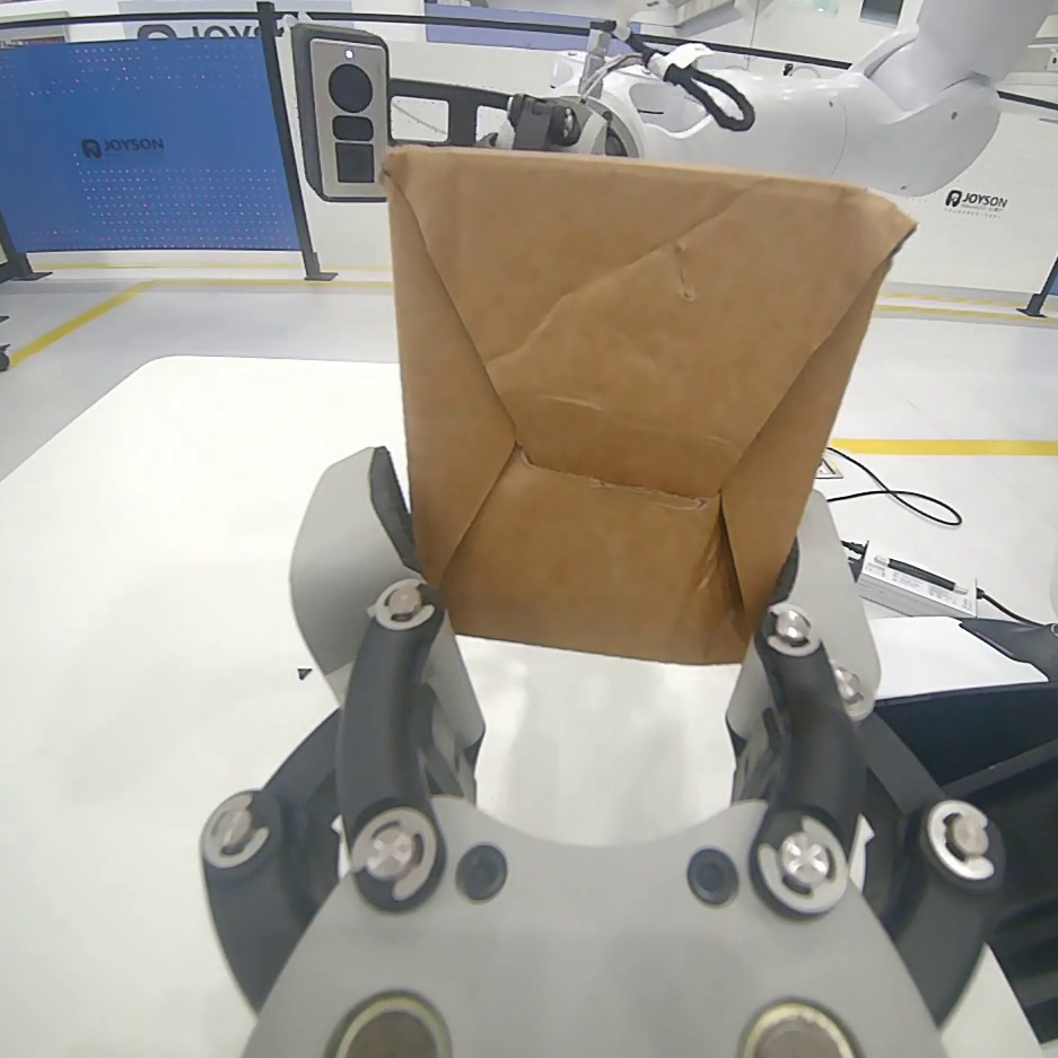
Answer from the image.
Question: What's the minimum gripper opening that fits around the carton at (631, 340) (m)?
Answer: 0.074 m

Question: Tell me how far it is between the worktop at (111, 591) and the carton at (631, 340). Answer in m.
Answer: 0.398 m

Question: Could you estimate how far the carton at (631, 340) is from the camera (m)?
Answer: 0.086 m

